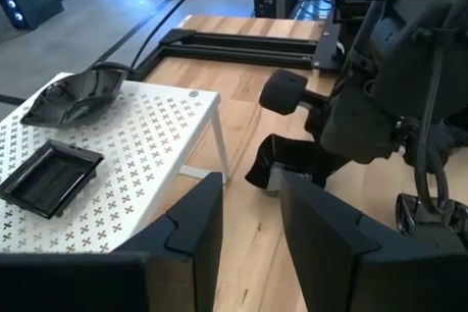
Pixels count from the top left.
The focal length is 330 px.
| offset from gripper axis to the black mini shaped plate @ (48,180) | 15.2cm left; 7.3cm down |
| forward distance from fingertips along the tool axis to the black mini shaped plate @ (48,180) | 13.9cm |
